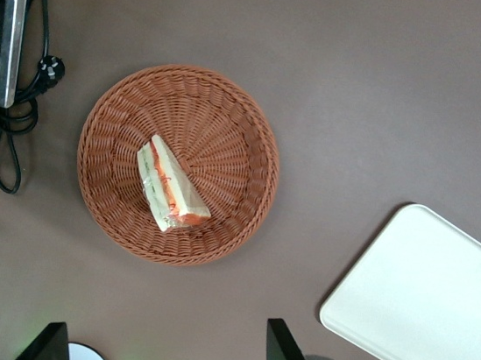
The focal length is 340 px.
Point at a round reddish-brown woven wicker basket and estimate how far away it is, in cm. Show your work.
Pixel: (208, 120)
Opposite edges: (78, 165), (278, 165)
Size in the image = 278 - 78 = 200 px
Real size ≈ 29.0 cm
Depth = focal length × real size / size in the image = 340 × 29.0 / 200 = 49.3 cm
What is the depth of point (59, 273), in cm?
60.6
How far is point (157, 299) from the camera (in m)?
0.613
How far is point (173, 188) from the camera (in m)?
0.452
